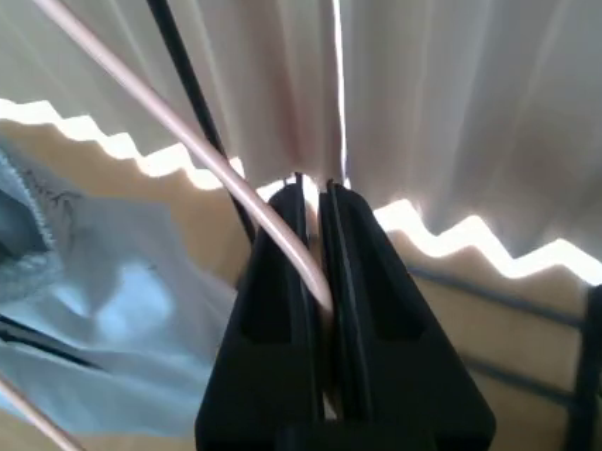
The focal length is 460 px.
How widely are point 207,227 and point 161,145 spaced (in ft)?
0.835

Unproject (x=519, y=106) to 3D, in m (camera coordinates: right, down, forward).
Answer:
(0.318, -0.174, 0.665)

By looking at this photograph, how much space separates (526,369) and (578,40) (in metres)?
0.672

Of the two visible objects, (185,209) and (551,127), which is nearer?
(551,127)

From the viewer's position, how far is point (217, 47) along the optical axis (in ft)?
2.449

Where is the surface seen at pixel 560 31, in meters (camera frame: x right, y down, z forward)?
(0.310, -0.232, 0.543)

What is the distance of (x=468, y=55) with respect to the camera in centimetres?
60.9

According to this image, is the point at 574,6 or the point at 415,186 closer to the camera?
the point at 574,6

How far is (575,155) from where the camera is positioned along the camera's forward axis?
720 millimetres

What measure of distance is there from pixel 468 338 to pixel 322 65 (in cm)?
66.5

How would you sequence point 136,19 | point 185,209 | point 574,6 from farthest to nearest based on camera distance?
point 185,209 > point 136,19 > point 574,6

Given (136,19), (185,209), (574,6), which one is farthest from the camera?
(185,209)

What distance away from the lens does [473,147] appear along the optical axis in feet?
2.551

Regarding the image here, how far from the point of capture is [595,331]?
95.1 centimetres

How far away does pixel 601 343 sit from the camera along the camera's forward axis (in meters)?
0.938

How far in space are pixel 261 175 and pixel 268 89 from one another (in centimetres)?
32.5

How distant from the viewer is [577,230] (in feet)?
2.973

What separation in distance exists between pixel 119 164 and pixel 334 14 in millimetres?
854

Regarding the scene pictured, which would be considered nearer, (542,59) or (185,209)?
(542,59)

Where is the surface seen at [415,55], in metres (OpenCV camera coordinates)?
(0.160, -0.239, 0.637)

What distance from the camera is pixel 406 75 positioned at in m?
0.675

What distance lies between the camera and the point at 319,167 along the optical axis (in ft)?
3.207

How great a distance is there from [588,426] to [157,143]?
1.108m
